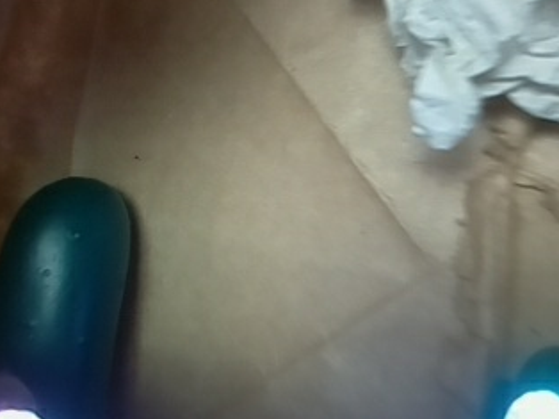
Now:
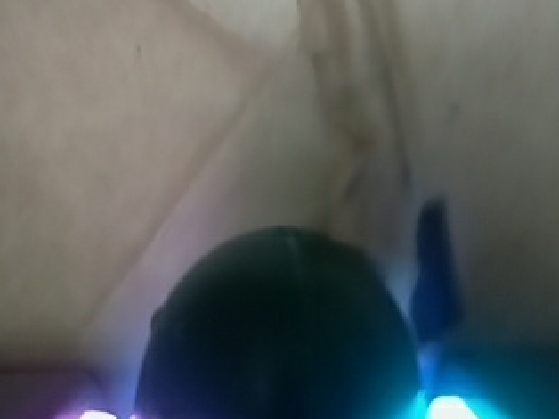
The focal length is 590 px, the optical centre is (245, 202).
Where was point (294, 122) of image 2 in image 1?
[437, 307]
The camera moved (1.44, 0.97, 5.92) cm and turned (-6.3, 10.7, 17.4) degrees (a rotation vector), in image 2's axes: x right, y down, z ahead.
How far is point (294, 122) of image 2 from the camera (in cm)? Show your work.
Same point in image 1: (437, 307)
Lens distortion: small
Without the rotation = (437, 307) rotated by (6.3, -10.7, -17.4) degrees = (333, 196)
Shift in y = 196 − 122 = 74 px
Pixels from centre = 196 − 202 = -6 px
Depth = (focal length × move down − pixels from centre × move ahead) / shift = (590 × 0.97 − (-6) × 5.92) / 74 = (572.3 − (-35.52)) / 74 = 607.82 / 74 = 8.2 cm
